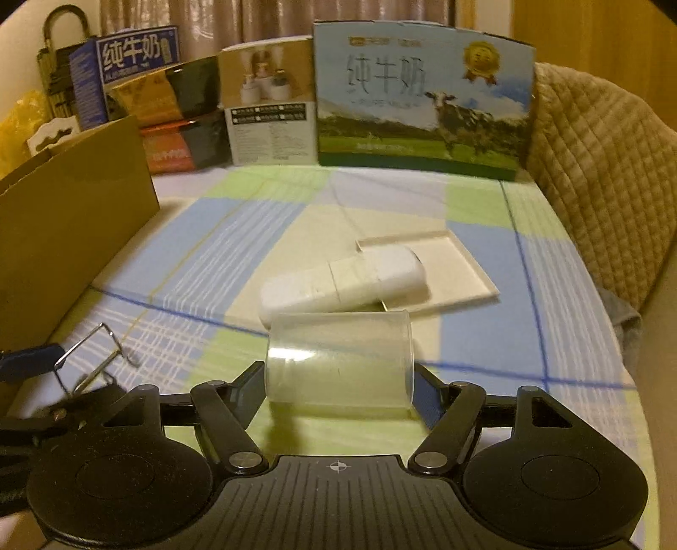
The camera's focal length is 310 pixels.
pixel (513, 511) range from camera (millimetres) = 38
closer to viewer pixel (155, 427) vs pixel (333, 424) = pixel (155, 427)
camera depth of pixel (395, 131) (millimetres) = 357
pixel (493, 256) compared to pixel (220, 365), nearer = pixel (220, 365)
